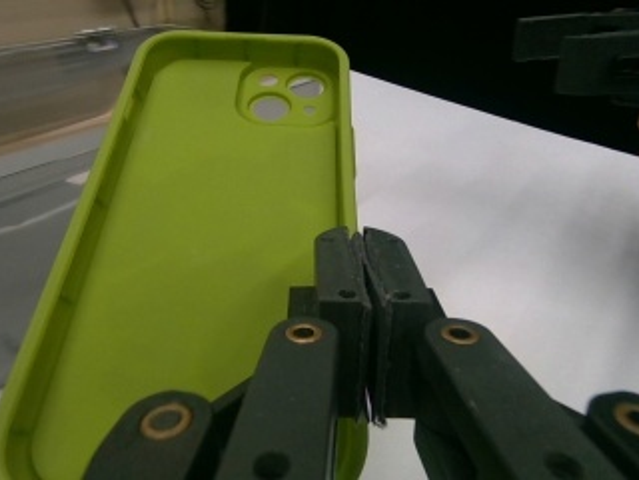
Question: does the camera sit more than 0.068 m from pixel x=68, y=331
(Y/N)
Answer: Y.

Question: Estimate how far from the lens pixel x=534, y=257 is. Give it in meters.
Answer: 0.297 m.

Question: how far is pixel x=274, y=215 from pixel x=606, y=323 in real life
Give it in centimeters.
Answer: 20.8 cm.

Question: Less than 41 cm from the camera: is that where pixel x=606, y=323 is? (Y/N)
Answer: Y.

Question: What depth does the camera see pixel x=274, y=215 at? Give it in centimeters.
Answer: 17.5 cm.

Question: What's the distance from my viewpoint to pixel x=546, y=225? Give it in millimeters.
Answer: 329 mm.

